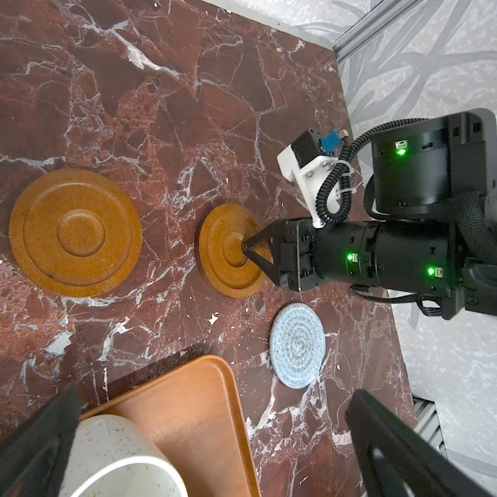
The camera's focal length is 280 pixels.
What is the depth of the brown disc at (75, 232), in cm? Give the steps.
Real size ≈ 10.6 cm
Edge pixels: (56, 292), (95, 173)
Size in the image = sqrt((95 - 56)^2 + (292 - 173)^2) = 125 px
Distance = focal length * real size / size in the image = 280 * 10.6 / 125 = 23.7 cm
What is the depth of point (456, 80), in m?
0.479
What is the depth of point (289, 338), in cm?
37.9
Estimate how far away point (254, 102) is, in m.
0.414
